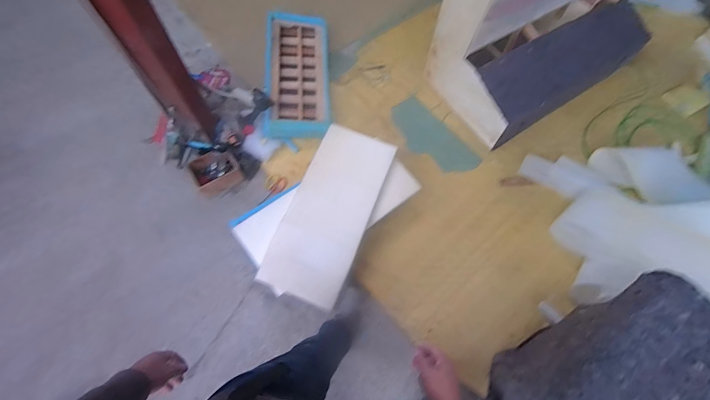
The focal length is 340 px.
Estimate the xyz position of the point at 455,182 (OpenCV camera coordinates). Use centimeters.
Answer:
(48.6, -8.3, 162.6)

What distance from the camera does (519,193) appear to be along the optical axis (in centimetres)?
163.4

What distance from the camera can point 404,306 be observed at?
1438mm

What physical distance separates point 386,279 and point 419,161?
57.8cm

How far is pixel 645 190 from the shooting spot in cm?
164.9

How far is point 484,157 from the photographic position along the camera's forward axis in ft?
5.831

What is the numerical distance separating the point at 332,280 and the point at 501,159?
1.044m

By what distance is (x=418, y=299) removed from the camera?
57.53 inches

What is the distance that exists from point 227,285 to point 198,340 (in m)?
0.236

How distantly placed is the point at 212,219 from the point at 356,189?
2.302 feet

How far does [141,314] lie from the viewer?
4.699ft

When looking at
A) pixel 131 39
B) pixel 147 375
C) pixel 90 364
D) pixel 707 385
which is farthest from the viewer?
pixel 90 364

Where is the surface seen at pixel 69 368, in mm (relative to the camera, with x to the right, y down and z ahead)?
(-1138, 671, 1336)

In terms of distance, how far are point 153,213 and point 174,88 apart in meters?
0.596

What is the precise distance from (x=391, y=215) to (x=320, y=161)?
1.306ft

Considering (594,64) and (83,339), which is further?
(594,64)

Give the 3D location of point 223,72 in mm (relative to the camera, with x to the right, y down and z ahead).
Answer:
(-735, -717, 1880)

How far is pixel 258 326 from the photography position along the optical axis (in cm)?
140.3

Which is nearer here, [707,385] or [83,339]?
[707,385]

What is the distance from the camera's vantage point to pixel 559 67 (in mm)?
1630

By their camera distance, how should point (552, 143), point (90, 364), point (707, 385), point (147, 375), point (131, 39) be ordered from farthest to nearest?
point (552, 143) > point (90, 364) > point (131, 39) > point (707, 385) > point (147, 375)

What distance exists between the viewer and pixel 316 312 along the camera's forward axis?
142.7 cm

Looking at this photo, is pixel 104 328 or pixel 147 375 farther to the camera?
pixel 104 328
